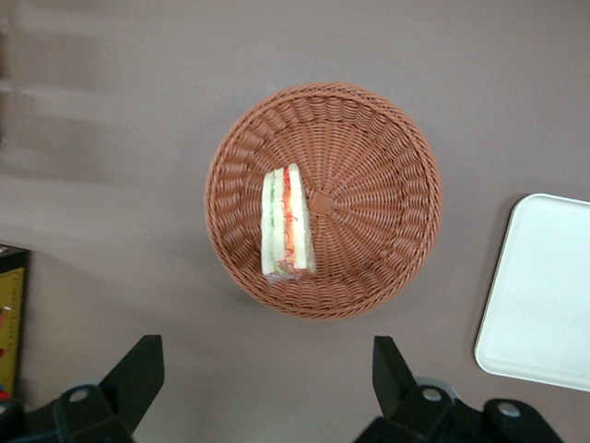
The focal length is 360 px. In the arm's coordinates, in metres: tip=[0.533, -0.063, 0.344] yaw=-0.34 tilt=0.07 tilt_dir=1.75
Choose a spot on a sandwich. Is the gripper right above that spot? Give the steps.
Sandwich: pixel (287, 234)
Where the gripper would land: (291, 252)
Offset right in the image ≈ -0.005 m
Offset up in the image ≈ 0.017 m
Image right, in the arm's axes = (cos(yaw), sin(yaw)) = (cos(-0.34), sin(-0.34)) = (0.943, -0.333)
Image up, in the arm's axes = (-sin(yaw), cos(yaw)) = (0.333, 0.943)
Move = offset right × image right + offset up × image up = -0.005 × (0.943, -0.333) + 0.017 × (0.333, 0.943) = (0.001, 0.018) m
Goal = tip + move = (0.533, -0.063) + (0.001, 0.018) = (0.534, -0.045) m
Length of the move = √(0.001² + 0.018²) = 0.018 m
Lined up (within 0.02 m)? 0.018 < 0.02, so yes
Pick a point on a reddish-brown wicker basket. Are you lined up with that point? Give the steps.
Reddish-brown wicker basket: pixel (369, 185)
Where the gripper would land: (291, 252)
Offset right in the image ≈ 0.099 m
Offset up in the image ≈ 0.071 m
Image right, in the arm's axes = (cos(yaw), sin(yaw)) = (cos(-0.34), sin(-0.34)) = (0.943, -0.333)
Image up, in the arm's axes = (-sin(yaw), cos(yaw)) = (0.333, 0.943)
Move = offset right × image right + offset up × image up = 0.099 × (0.943, -0.333) + 0.071 × (0.333, 0.943) = (0.117, 0.034) m
Goal = tip + move = (0.533, -0.063) + (0.117, 0.034) = (0.650, -0.029) m
Length of the move = √(0.117² + 0.034²) = 0.122 m
Lined up (within 0.02 m)? 0.122 ≥ 0.02, so no
